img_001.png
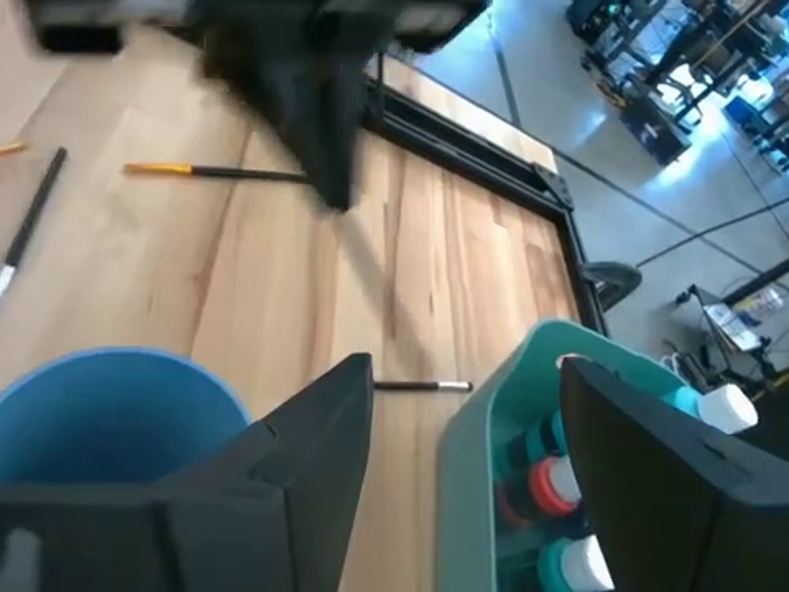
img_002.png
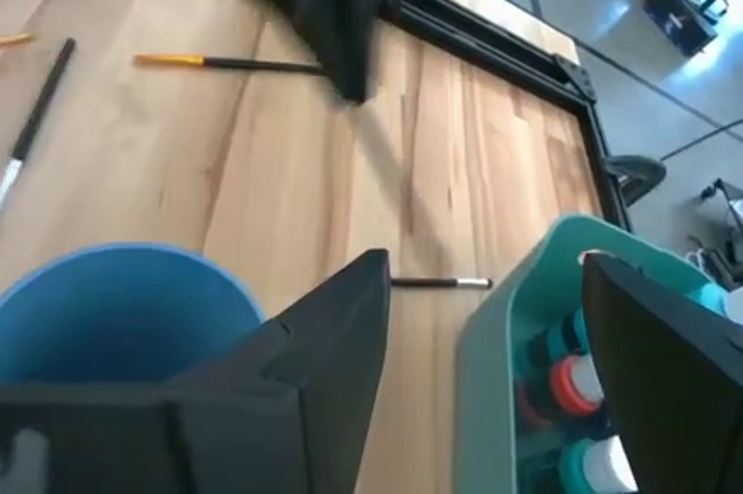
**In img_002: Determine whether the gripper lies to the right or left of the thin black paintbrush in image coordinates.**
right

